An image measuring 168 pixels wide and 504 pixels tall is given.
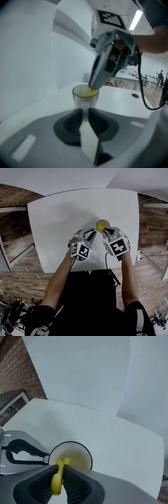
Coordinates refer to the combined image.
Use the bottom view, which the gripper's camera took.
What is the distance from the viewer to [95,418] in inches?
11.92

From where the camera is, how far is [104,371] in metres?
0.216

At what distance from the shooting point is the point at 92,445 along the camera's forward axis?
0.745ft

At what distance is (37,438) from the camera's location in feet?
0.771

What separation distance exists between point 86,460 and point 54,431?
186mm

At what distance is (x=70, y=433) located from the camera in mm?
253

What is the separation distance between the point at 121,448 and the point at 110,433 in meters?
0.060

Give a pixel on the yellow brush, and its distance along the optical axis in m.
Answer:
[57, 482], 0.070 m

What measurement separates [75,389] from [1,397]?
64.08 inches

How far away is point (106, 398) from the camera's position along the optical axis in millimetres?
276

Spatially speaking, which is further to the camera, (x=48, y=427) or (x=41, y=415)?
(x=41, y=415)

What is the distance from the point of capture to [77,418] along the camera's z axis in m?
0.303

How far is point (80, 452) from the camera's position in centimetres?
13.1

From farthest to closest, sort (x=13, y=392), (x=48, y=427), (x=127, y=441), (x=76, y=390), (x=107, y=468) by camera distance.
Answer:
(x=13, y=392) → (x=76, y=390) → (x=48, y=427) → (x=127, y=441) → (x=107, y=468)

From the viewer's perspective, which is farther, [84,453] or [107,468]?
[107,468]

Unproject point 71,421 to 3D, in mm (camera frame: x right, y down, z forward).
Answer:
(-53, 4, 293)

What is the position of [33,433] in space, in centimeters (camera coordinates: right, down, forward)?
(-21.1, 5.5, 24.9)

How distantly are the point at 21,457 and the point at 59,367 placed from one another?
0.393 meters
